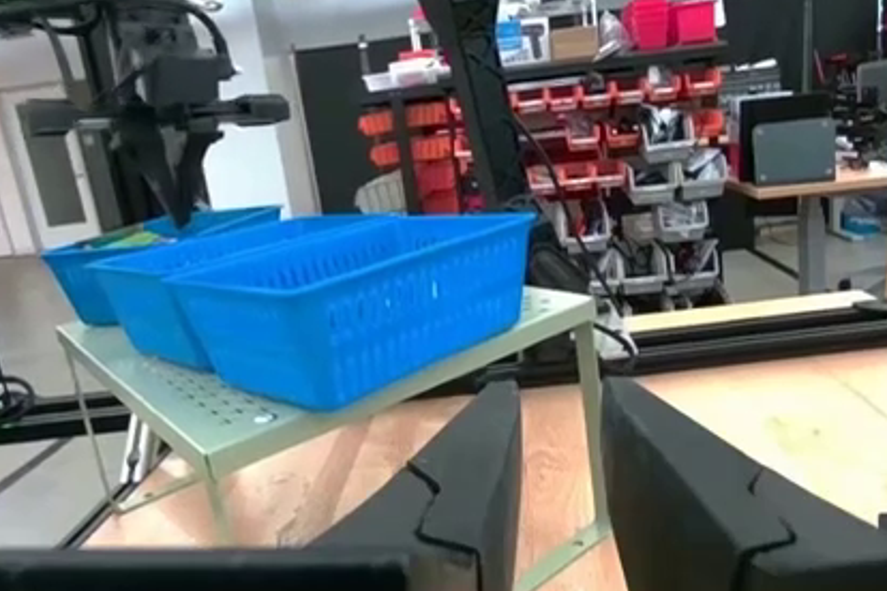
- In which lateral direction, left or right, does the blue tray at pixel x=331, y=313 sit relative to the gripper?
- Left.
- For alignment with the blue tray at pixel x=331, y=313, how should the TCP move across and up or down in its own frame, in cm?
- 7.2 cm to the left, 4.6 cm down.
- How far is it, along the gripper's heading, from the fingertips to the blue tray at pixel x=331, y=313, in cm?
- Approximately 14.8 cm.
